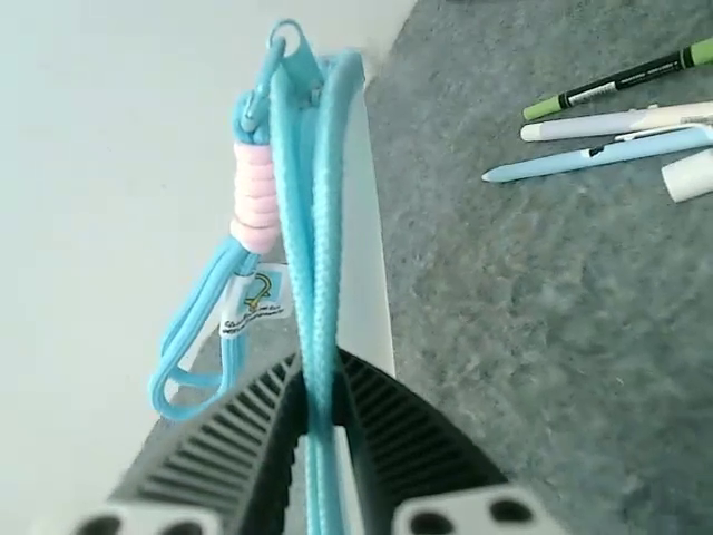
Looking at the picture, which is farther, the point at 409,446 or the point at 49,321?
the point at 49,321

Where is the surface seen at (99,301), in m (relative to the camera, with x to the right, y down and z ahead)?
(-0.304, 0.037, 0.601)

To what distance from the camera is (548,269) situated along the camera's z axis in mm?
297

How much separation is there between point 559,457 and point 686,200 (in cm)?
14.5

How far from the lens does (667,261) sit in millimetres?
251

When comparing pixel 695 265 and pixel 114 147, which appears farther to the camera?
pixel 114 147

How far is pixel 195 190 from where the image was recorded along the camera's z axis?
0.58 m

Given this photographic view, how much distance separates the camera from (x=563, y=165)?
0.31 metres

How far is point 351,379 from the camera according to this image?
115 millimetres

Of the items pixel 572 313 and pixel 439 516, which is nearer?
pixel 439 516

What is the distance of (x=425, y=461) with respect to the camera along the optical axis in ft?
0.29

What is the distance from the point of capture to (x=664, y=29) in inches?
11.73

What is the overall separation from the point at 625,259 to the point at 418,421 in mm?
216

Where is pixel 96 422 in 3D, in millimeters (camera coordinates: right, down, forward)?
(-349, 206, 681)

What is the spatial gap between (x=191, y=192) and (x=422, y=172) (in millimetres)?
303

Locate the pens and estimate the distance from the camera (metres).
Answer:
(613, 120), 0.292 metres

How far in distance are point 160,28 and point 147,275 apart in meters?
0.28

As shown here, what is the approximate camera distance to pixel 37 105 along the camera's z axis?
0.48 metres
